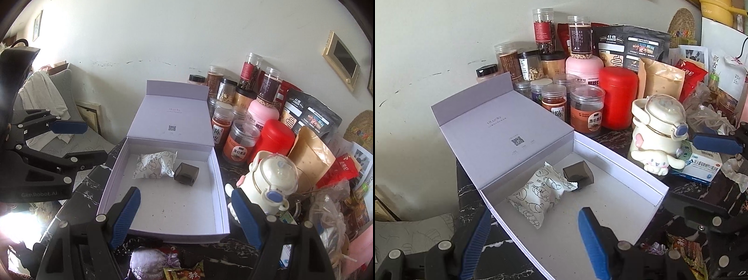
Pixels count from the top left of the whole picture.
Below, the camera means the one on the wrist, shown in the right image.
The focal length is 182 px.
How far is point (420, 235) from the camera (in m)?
0.583
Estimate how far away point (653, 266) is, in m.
0.062
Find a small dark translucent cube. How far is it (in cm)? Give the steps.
Position in the image: (579, 172)
Endpoints: (573, 164), (583, 187)
Size in pixels = sqrt((583 - 573)^2 + (187 - 164)^2) = 25 px
Real size: about 4.6 cm
Distance from the camera = focal length * real size / size in pixels = 182 * 4.6 / 25 = 33.5 cm
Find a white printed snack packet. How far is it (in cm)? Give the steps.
Position in the image: (542, 195)
Endpoints: (522, 214), (561, 173)
Size in pixels = sqrt((561 - 522)^2 + (214 - 173)^2) = 57 px
Real size: about 9.5 cm
Distance from the camera = focal length * real size / size in pixels = 182 * 9.5 / 57 = 30.3 cm
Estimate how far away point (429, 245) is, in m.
0.555
